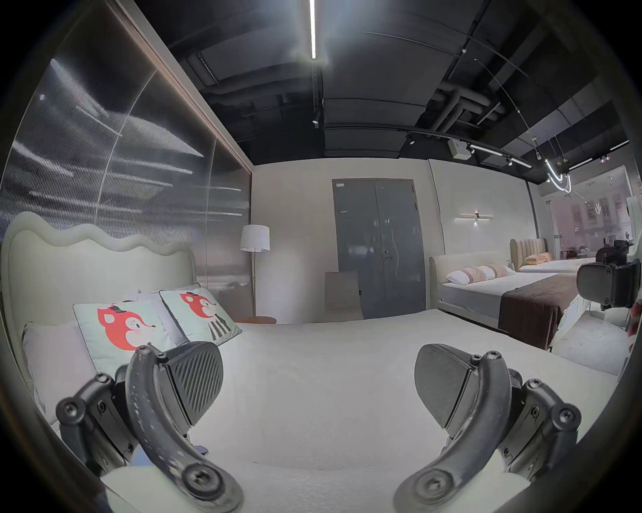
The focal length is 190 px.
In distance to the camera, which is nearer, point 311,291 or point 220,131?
point 220,131

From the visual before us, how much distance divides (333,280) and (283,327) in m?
0.963

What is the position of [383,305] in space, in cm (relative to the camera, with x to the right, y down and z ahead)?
(97.5, 77.9, 286.2)

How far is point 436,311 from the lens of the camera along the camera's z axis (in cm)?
124.1

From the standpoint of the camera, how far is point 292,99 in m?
2.461

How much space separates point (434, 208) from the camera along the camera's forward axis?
9.612 feet

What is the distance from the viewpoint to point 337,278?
208.3 centimetres

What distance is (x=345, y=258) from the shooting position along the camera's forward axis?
2901 millimetres

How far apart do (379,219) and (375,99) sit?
1808 mm

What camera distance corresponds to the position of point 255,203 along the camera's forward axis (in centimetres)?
296.9

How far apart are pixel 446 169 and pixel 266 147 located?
3.470 meters

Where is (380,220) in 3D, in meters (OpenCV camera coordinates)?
(0.938, -0.574, 2.934)

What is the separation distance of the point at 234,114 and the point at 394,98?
2697mm

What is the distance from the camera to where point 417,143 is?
301.7cm

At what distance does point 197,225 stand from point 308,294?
6.027 feet

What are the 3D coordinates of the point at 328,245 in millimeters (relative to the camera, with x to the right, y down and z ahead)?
(100, -162, 2913)

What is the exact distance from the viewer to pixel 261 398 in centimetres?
46.9

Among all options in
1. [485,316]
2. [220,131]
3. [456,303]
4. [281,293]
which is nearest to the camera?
[485,316]

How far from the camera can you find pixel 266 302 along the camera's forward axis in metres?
2.812

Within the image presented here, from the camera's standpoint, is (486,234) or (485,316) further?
(486,234)

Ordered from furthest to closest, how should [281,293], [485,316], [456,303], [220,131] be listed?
[281,293], [456,303], [220,131], [485,316]

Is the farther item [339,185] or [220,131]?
[339,185]

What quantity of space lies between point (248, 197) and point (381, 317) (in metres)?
2.928
